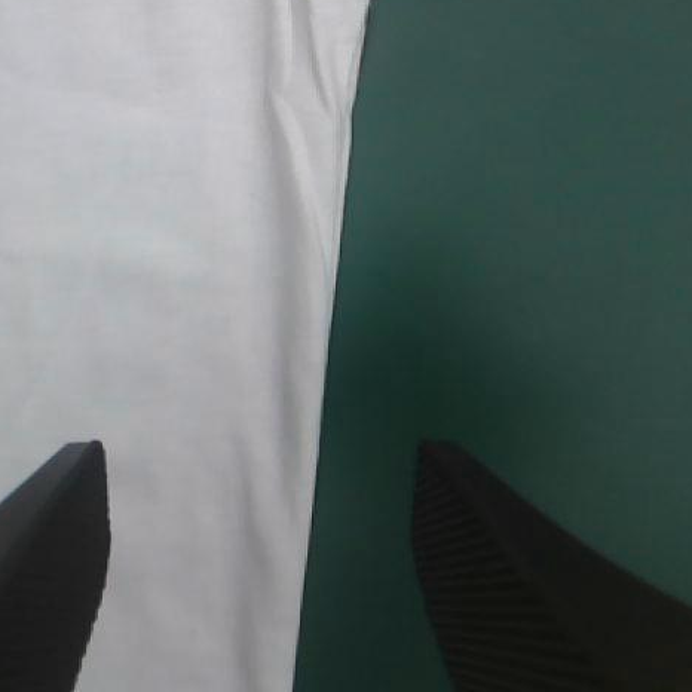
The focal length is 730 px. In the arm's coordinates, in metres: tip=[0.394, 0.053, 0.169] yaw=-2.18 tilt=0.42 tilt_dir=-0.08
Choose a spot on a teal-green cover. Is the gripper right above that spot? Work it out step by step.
Teal-green cover: pixel (516, 204)
Where the gripper would land: (315, 415)
Gap right in the picture ≈ 0.051 m
Gap up in the picture ≈ 0.059 m
Picture right, in the arm's axes = (cos(yaw), sin(yaw)) = (cos(-2.18), sin(-2.18)) = (-0.572, -0.820)
Picture up, in the arm's axes = (-sin(yaw), cos(yaw)) = (0.820, -0.572)
Move = gap right × picture right + gap up × picture up = 0.051 × (-0.572, -0.820) + 0.059 × (0.820, -0.572) = (0.019, -0.076) m
New position = tip + move = (0.394, 0.053) + (0.019, -0.076) = (0.413, -0.023) m
Distance to move = √(0.019² + (-0.076)²) = 0.078 m
Lined up (within 0.02 m)? 0.078 ≥ 0.02, so no
